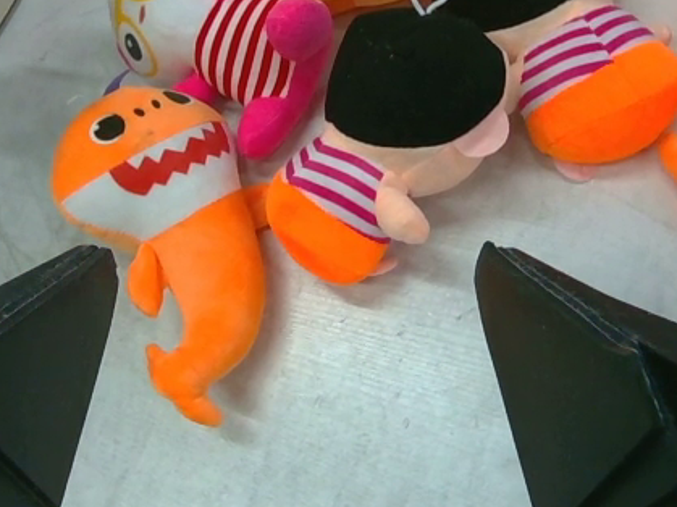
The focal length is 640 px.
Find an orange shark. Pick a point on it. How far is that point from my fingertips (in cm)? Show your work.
Where the fingertips would meet: pixel (283, 251), depth ≈ 14.9 cm
Orange shark: pixel (146, 163), depth ≈ 39.1 cm
Ahead = object depth − fingertip depth = 39.1 − 14.9 = 24.2 cm
Right of the fingertips ≈ -8.9 cm
Down from the fingertips ≈ -2.3 cm
Total distance = √(ahead² + right² + down²) = √(24.2² + (-8.9)² + (-2.3)²) = 25.9 cm
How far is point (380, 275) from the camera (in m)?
0.401
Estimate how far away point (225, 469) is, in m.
0.380
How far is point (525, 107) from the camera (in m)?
0.379
